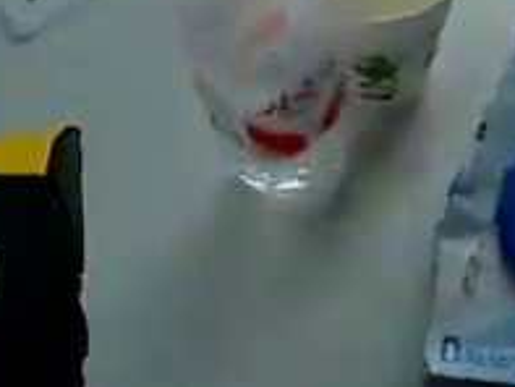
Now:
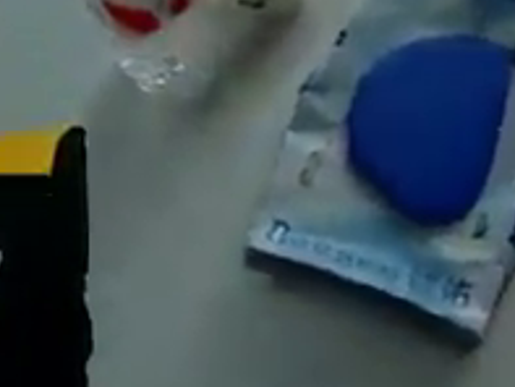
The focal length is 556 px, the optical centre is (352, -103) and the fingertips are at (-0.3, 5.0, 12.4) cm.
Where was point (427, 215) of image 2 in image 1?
out of view
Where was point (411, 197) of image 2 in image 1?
out of view
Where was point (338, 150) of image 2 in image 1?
[492, 252]
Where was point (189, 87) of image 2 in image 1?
[318, 196]
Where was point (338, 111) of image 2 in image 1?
[486, 210]
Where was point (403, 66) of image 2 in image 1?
out of view
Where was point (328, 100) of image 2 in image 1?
[475, 200]
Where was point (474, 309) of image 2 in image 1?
out of view
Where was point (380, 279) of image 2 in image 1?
out of view
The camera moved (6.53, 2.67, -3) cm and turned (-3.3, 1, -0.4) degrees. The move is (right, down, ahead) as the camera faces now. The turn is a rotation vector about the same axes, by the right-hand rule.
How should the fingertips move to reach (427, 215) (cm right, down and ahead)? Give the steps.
Match in image 1: out of view, so can't triangulate
Depth ≈ 21.4 cm
Right of the camera ≈ 3.3 cm
Down from the camera ≈ 14.0 cm
Offset = (right, down, depth) - fingertips = (3.3, 14.0, 21.4) - (-0.3, 5.0, 12.4) = (3.6, 9.0, 9.0) cm
If I closed now, would that point be between the fingertips? no
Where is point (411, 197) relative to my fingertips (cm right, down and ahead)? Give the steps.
Match in image 1: out of view, so can't triangulate
Depth ≈ 22.0 cm
Right of the camera ≈ 2.6 cm
Down from the camera ≈ 13.3 cm
Offset = (right, down, depth) - fingertips = (2.6, 13.3, 22.0) - (-0.3, 5.0, 12.4) = (2.9, 8.3, 9.6) cm
If I closed now, would that point be between the fingertips? no
